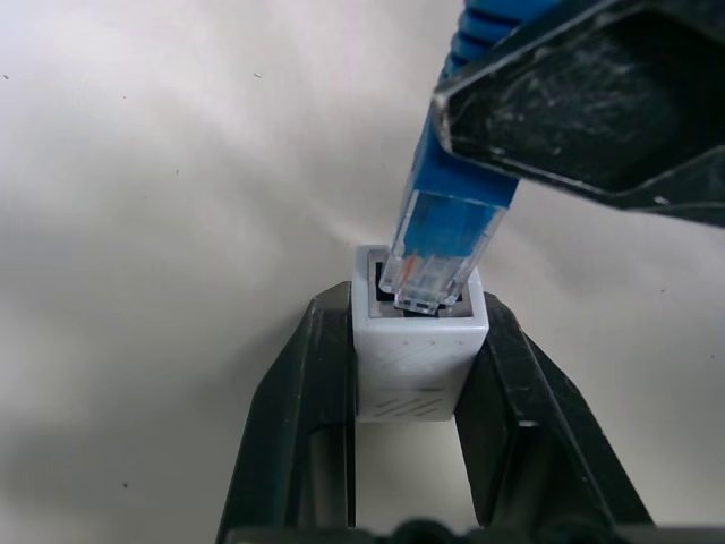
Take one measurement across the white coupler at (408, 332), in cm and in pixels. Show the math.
True span ≈ 2.1 cm
Endpoints: (353, 334), (487, 331)
Span in pixels = √((487 - 353)² + (334 - 331)²) = 134 px
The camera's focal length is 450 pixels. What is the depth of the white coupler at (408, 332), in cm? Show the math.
Distance = focal length × true span / span in pixels = 450 × 2.1 / 134 = 7.1 cm
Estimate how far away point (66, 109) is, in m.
0.10
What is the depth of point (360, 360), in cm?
7.5
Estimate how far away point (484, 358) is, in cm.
7.1
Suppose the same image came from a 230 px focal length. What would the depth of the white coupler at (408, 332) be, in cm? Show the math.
Distance = focal length × true span / span in pixels = 230 × 2.1 / 134 = 3.6 cm
